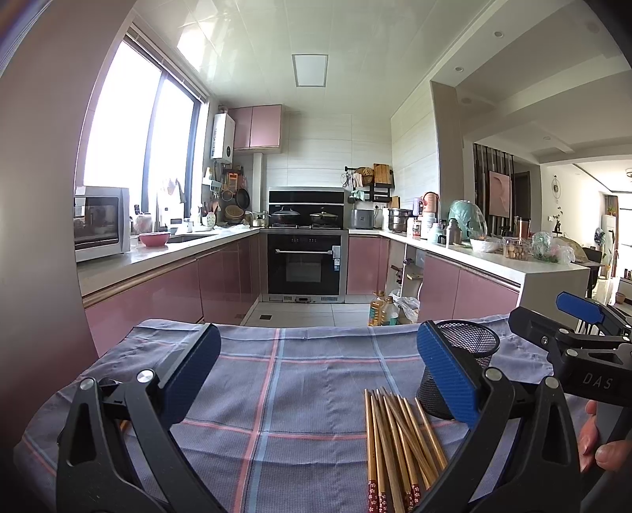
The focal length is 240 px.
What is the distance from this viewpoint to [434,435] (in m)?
0.18

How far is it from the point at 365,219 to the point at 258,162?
148.0 centimetres

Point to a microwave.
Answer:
(101, 223)

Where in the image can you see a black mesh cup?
(478, 343)

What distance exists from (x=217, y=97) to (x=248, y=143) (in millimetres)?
690

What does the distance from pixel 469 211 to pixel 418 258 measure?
1.763 feet

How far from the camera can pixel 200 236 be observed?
1644 millimetres

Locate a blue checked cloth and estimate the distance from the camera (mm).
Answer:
[300,387], 287 mm

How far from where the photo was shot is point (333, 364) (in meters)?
0.34

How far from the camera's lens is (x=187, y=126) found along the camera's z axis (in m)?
1.96

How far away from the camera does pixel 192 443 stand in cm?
16.5

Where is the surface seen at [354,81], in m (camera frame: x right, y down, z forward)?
(0.354, -1.713, 1.924)

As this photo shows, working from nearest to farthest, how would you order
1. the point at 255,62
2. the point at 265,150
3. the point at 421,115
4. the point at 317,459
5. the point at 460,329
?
the point at 317,459
the point at 460,329
the point at 255,62
the point at 421,115
the point at 265,150

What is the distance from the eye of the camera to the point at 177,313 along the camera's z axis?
2.851ft

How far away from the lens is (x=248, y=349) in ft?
1.23

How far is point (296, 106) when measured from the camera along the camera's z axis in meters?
2.57

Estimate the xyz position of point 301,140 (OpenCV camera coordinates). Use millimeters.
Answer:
(-203, -1452, 2836)

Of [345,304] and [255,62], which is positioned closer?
[255,62]

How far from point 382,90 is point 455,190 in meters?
1.32

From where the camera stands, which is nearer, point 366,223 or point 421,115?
point 421,115
